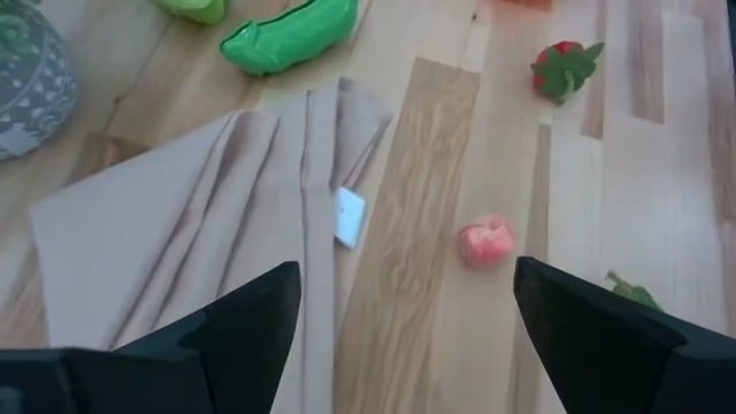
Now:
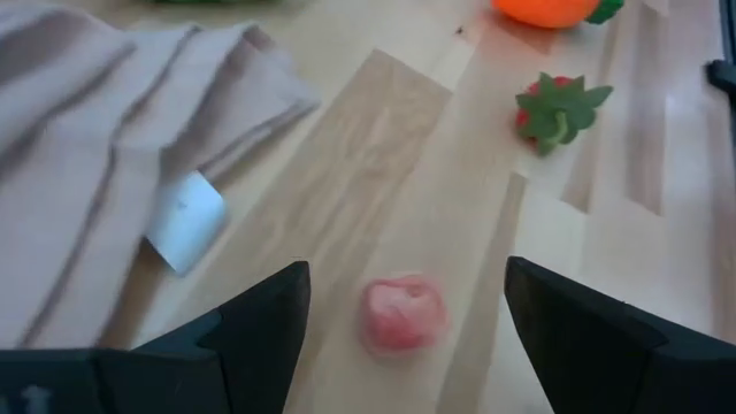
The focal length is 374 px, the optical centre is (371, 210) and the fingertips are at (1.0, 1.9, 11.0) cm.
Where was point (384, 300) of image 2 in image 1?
[476, 236]
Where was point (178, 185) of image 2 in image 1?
[336, 198]
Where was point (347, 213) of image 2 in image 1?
[434, 186]
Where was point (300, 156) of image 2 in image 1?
[394, 156]
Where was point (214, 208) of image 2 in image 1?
[360, 207]
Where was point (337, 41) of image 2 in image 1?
[389, 60]
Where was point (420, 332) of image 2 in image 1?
[501, 249]
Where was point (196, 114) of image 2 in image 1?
[334, 155]
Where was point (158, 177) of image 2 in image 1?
[329, 199]
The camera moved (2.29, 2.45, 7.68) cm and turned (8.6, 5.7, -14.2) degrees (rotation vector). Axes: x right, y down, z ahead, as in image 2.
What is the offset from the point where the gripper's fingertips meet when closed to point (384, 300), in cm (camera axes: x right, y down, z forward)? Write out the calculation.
Same point in image 1: (476, 236)
Lens distortion: small
With the camera's turn undone = (476, 236) rotated by (-8.6, -5.7, 14.2) degrees = (423, 313)
Shift in x = 423 - 384 = 39 px
Pixels from centre = 423 - 371 = 52 px
Depth = (focal length × move right - pixels from centre × move ahead) / shift = (374 × 2.29 - 52 × 7.68) / 39 = (856.46 - 399.36) / 39 = 457.1 / 39 = 11.7 cm
Right of the camera = (x - centre x) × depth / focal length = (384 - 371) × 11.7 / 374 = 0.4 cm
Down from the camera = (y - centre y) × depth / focal length = (300 - 210) × 11.7 / 374 = 2.8 cm
From the fingertips = (right, down, depth) - fingertips = (0.4, 2.8, 11.7) - (1.0, 1.9, 11.0) = (-0.6, 0.9, 0.7) cm
Would closing now pinch that exact spot? maybe
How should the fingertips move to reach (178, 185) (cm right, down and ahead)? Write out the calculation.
Same point in image 1: (336, 198)
Lens distortion: small
With the camera's turn undone = (336, 198) rotated by (-8.6, -5.7, 14.2) degrees = (295, 241)
Shift in x = 295 - 178 = 117 px
Pixels from centre = 295 - 371 = -76 px
Depth = (focal length × move right - pixels from centre × move ahead) / shift = (374 × 2.29 - (-76) × 7.68) / 117 = (856.46 - (-583.68)) / 117 = 1440.14 / 117 = 12.3 cm
Right of the camera = (x - centre x) × depth / focal length = (178 - 371) × 12.3 / 374 = -6.3 cm
Down from the camera = (y - centre y) × depth / focal length = (185 - 210) × 12.3 / 374 = -0.8 cm
From the fingertips = (right, down, depth) - fingertips = (-6.3, -0.8, 12.3) - (1.0, 1.9, 11.0) = (-7.3, -2.7, 1.3) cm
Would closing now pinch that exact spot? no
